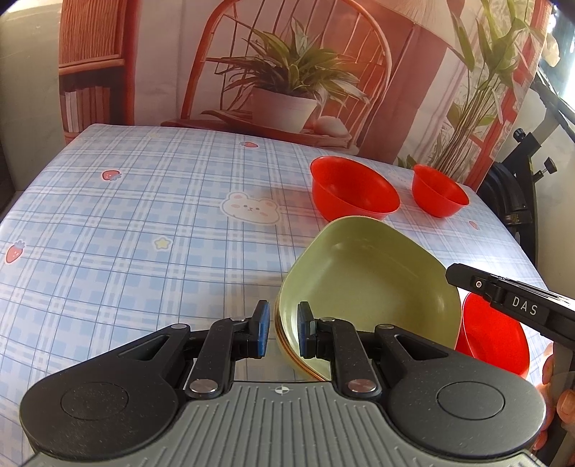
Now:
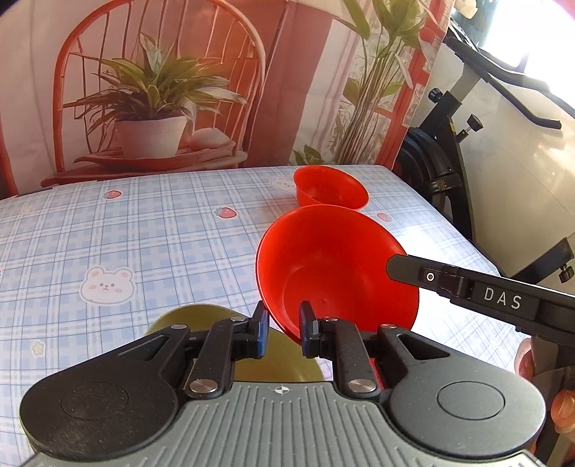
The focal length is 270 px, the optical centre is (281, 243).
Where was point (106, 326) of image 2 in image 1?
[249, 239]
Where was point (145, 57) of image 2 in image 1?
[293, 39]
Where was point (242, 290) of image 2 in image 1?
hidden
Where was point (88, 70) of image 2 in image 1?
[238, 34]
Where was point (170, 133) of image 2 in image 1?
[300, 112]
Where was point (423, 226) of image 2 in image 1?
[502, 241]
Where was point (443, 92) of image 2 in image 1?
[526, 133]
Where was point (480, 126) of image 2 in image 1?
[554, 169]
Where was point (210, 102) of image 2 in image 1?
[340, 94]
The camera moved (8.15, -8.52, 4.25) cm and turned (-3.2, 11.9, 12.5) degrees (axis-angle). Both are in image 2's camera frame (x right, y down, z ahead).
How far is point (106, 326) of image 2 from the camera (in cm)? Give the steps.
Match in image 1: (249, 239)
Lens distortion: too large to triangulate
Depth by eye ≈ 20.9 cm
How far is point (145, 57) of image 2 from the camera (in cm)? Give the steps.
Match in image 1: (293, 39)
Lens distortion: too large to triangulate
Depth by eye ≈ 32.3 cm
